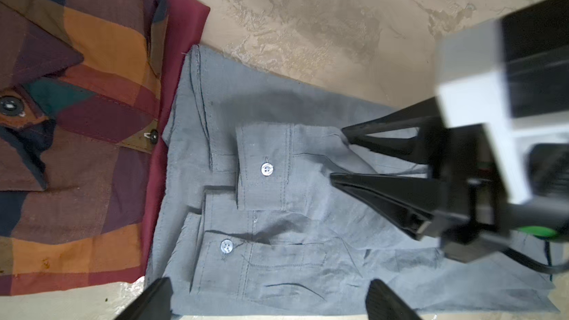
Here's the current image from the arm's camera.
From the end effector fingertips to the folded plaid shirt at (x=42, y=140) it is 7.3 inches.
